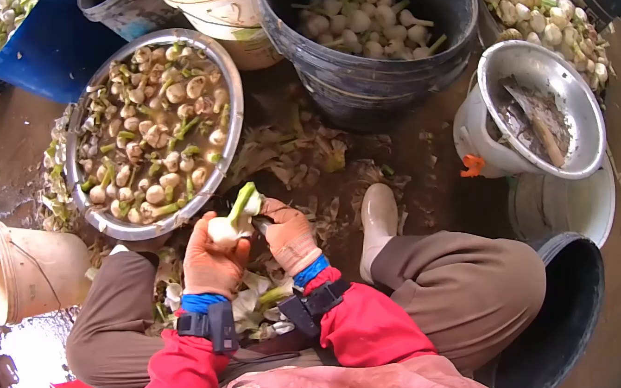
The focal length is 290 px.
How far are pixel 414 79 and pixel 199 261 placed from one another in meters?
0.399

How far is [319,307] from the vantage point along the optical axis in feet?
1.218

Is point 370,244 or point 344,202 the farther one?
point 344,202

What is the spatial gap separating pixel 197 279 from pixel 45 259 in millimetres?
586

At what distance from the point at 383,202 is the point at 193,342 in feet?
1.607

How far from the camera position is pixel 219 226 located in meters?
0.410

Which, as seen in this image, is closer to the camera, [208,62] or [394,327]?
[394,327]

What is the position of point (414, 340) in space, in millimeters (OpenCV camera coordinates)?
(130, 173, 291)

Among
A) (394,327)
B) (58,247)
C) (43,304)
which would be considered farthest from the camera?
(58,247)

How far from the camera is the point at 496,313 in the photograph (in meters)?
0.243

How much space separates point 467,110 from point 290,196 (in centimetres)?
48.6

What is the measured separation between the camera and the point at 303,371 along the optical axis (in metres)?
0.295

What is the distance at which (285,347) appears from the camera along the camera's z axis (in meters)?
0.495

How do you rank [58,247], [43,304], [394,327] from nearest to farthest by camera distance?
[394,327]
[43,304]
[58,247]

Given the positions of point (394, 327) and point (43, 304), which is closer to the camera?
point (394, 327)

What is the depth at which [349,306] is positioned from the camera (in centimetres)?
35.6

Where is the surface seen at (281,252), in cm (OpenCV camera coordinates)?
(-3.7, 8.1, 38.4)

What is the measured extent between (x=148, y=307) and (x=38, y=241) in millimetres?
446

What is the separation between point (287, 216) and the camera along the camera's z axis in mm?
404

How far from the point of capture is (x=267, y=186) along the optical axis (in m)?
0.719

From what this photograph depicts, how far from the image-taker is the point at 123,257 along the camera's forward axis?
50.3cm

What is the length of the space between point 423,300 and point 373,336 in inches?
3.12

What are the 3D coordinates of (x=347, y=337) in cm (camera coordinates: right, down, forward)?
(5.4, 18.6, 33.4)
